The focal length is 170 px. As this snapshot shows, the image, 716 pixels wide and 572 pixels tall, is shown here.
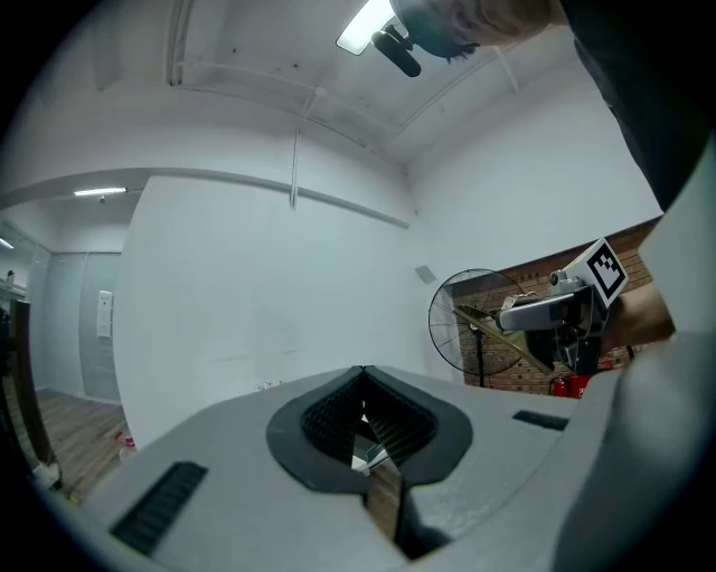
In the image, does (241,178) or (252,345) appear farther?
(241,178)

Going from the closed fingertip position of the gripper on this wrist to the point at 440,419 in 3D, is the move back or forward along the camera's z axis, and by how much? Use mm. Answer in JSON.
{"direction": "back", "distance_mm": 58}

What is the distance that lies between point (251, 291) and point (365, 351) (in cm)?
82.8

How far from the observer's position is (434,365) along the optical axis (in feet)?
5.05

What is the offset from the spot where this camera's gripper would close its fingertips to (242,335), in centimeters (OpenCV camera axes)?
(-61.1, 21.4, 64.0)

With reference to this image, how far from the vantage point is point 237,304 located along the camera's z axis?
0.77m

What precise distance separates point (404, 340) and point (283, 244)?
3.913 ft

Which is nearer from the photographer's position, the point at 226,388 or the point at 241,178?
the point at 226,388

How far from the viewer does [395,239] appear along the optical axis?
64.14 inches

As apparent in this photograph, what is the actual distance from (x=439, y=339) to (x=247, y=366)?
151.2 cm

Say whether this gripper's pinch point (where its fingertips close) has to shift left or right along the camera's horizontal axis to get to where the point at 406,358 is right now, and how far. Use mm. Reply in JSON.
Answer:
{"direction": "right", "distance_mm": 398}

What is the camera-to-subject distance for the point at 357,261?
4.222 feet

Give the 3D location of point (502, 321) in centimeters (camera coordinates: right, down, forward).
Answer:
(17.1, 4.4, 16.3)

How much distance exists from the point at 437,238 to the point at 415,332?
3.248 feet

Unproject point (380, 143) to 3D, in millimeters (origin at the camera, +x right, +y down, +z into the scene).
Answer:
(275, -1785, 1765)

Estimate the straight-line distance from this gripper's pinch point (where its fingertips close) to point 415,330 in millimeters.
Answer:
1521

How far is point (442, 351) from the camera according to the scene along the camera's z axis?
128.2cm

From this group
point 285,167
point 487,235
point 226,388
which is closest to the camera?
point 226,388

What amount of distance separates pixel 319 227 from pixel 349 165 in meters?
0.80

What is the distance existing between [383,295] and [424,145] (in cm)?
200.3

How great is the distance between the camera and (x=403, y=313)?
144.3 centimetres

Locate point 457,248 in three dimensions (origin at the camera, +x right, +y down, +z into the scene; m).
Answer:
(0.947, -0.346, 1.488)

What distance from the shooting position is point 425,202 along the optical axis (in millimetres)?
1779

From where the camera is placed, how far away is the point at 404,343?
54.06 inches

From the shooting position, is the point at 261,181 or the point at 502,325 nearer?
the point at 502,325

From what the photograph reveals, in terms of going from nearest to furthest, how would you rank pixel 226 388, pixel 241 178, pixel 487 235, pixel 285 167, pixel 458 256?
pixel 226 388, pixel 241 178, pixel 285 167, pixel 487 235, pixel 458 256

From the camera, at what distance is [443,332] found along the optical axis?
1.52 metres
